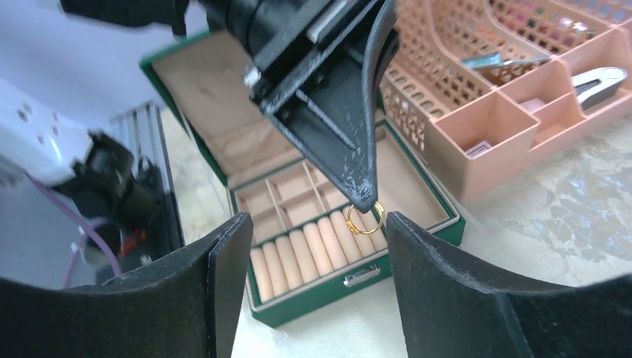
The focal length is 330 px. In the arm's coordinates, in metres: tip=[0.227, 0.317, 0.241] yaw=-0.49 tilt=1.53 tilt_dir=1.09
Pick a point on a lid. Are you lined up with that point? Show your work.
Lid: at (198, 68)
Going straight down, the gripper lands at: (376, 329)
Offset right in the picture ~ -0.140 m
Offset up in the picture ~ 0.219 m
Picture right, in the arm's axes = (cos(yaw), sin(yaw)) = (cos(-0.49), sin(-0.49)) = (0.882, -0.471)
Picture up, in the arm's axes = (-sin(yaw), cos(yaw)) = (0.471, 0.882)
Move = offset right * picture right + offset up * picture up = -0.140 * (0.882, -0.471) + 0.219 * (0.471, 0.882) = (-0.020, 0.259) m
Target = tip + move = (0.227, 0.317) + (-0.020, 0.259) = (0.207, 0.576) m
Distance to move = sqrt((-0.020)**2 + 0.259**2) = 0.260 m
Lined up (within 0.02 m)? 0.260 >= 0.02, so no
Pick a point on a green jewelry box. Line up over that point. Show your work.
Green jewelry box: at (317, 262)
Going straight down, the gripper lands at: (376, 329)
Offset right in the picture ~ -0.049 m
Offset up in the picture ~ 0.056 m
Picture right, in the arm's axes = (cos(yaw), sin(yaw)) = (cos(-0.49), sin(-0.49)) = (0.882, -0.471)
Picture up, in the arm's axes = (-sin(yaw), cos(yaw)) = (0.471, 0.882)
Move = offset right * picture right + offset up * picture up = -0.049 * (0.882, -0.471) + 0.056 * (0.471, 0.882) = (-0.017, 0.072) m
Target = tip + move = (0.227, 0.317) + (-0.017, 0.072) = (0.210, 0.389) m
Distance to move = sqrt((-0.017)**2 + 0.072**2) = 0.074 m
Lined up to begin with (within 0.02 m)? 0.074 >= 0.02, so no
